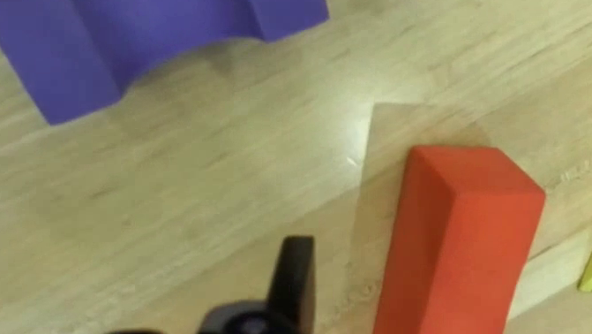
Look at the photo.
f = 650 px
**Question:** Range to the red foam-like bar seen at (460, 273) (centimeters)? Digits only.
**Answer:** 21.3

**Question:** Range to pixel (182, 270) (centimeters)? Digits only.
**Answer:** 23.6

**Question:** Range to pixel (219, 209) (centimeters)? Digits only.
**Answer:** 22.8

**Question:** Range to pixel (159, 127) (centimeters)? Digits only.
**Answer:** 21.1

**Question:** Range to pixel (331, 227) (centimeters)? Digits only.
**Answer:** 24.3

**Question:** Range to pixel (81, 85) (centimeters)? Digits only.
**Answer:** 16.3

